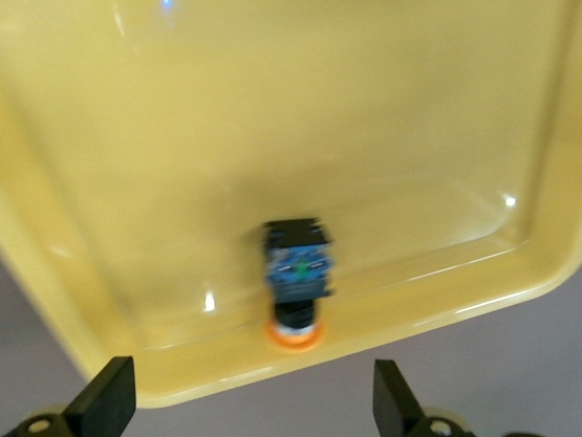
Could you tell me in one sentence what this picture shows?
A slightly blurry view looks down past two dark gripper fingers at a glossy yellow tray on a grey surface, with a small black and blue device with an orange end lying in the tray.
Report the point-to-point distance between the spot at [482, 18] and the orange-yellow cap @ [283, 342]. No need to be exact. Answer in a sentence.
distance from the spot at [482, 18] to the orange-yellow cap @ [283, 342] is roughly 22 centimeters
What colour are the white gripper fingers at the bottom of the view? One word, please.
Black
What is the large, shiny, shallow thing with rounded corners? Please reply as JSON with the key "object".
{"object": "tray"}
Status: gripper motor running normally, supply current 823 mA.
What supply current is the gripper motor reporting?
The gripper motor's supply current is 823 mA.
